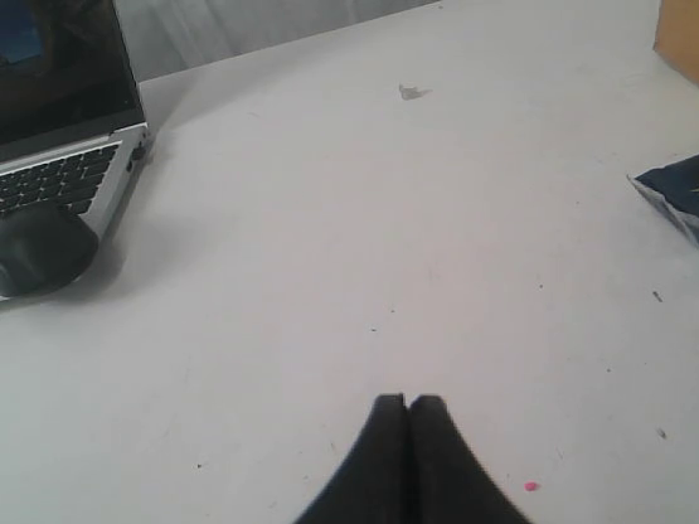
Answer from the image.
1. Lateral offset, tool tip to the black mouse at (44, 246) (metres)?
Left 0.237m.
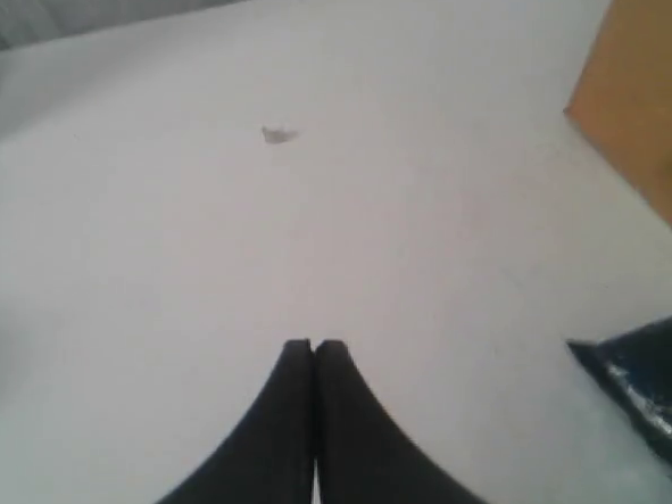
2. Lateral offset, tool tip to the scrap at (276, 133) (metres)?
Left 0.024m.
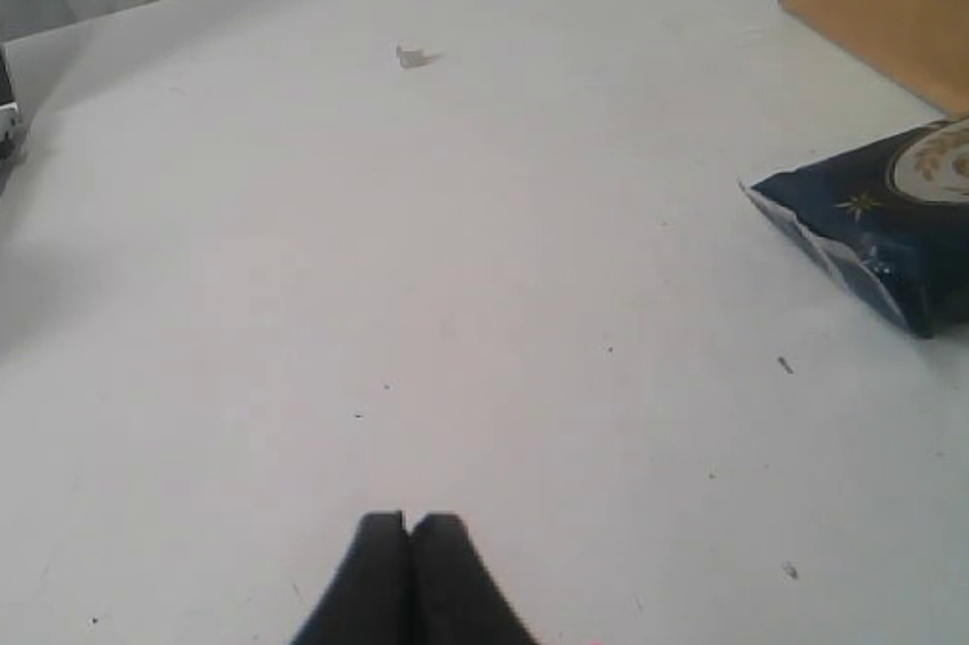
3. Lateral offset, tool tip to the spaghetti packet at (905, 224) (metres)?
Right 0.158m.
